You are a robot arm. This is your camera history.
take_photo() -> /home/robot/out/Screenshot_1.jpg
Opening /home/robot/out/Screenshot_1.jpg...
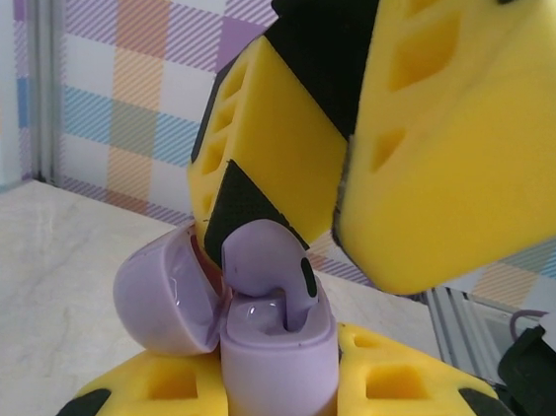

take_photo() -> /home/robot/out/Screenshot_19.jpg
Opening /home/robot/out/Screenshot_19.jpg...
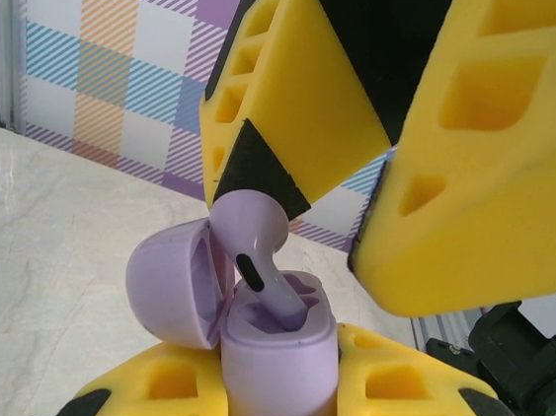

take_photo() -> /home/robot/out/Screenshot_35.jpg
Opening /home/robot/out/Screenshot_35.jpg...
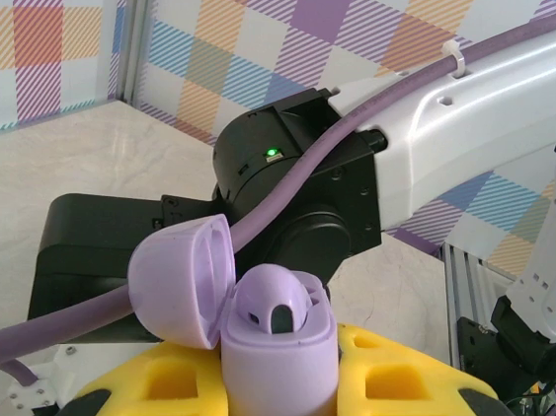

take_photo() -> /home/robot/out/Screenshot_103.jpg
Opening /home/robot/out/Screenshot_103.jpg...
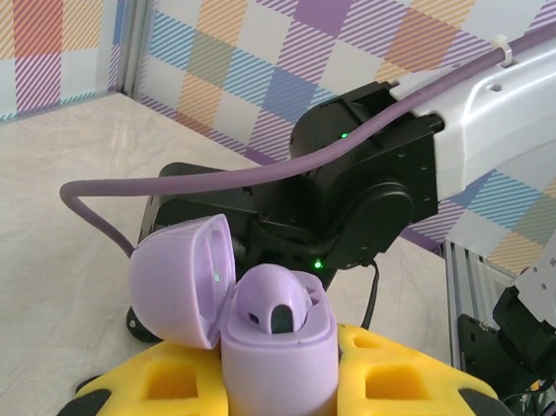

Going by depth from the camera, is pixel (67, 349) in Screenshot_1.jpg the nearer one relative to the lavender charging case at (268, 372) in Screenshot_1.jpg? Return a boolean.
false
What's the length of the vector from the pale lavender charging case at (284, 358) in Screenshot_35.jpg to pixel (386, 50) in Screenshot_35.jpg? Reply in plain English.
Taking depth into account, the pale lavender charging case at (284, 358) in Screenshot_35.jpg and pixel (386, 50) in Screenshot_35.jpg are 0.691 meters apart.
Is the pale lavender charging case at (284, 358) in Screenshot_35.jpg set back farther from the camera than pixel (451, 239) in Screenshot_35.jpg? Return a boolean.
false
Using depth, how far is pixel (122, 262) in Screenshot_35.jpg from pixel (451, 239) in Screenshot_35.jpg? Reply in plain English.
Straight-line distance, pixel (122, 262) in Screenshot_35.jpg to pixel (451, 239) in Screenshot_35.jpg: 0.722 meters.
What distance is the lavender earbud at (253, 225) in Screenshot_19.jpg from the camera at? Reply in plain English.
The lavender earbud at (253, 225) in Screenshot_19.jpg sits 0.070 meters from the camera.
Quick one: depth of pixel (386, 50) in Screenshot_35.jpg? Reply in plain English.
Along the camera's viewing axis, pixel (386, 50) in Screenshot_35.jpg is 0.656 meters out.
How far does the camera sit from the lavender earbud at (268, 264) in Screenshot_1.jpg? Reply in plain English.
The lavender earbud at (268, 264) in Screenshot_1.jpg lies at roughly 0.073 meters from the camera.
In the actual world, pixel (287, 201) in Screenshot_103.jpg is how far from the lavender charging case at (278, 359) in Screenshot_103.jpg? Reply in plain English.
The distance separating pixel (287, 201) in Screenshot_103.jpg and the lavender charging case at (278, 359) in Screenshot_103.jpg is roughly 0.167 meters.
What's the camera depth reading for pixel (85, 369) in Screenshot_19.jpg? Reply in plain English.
Pixel (85, 369) in Screenshot_19.jpg has a depth from the camera of 0.337 meters.
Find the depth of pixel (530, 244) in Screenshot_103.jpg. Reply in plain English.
The image puts pixel (530, 244) in Screenshot_103.jpg at a depth of 0.712 meters.
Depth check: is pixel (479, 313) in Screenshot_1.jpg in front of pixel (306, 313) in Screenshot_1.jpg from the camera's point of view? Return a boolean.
false
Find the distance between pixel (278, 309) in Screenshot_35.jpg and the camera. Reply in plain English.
Pixel (278, 309) in Screenshot_35.jpg sits 0.061 meters from the camera.
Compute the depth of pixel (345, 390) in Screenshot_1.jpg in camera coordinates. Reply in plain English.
The camera is separated from pixel (345, 390) in Screenshot_1.jpg by 0.060 meters.
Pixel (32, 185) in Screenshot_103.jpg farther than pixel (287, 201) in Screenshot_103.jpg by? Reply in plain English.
The depth of pixel (32, 185) in Screenshot_103.jpg exceeds that of pixel (287, 201) in Screenshot_103.jpg by 0.259 meters.
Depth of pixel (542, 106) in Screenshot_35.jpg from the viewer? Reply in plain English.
As far as I can tell, pixel (542, 106) in Screenshot_35.jpg is 0.177 meters from the camera.
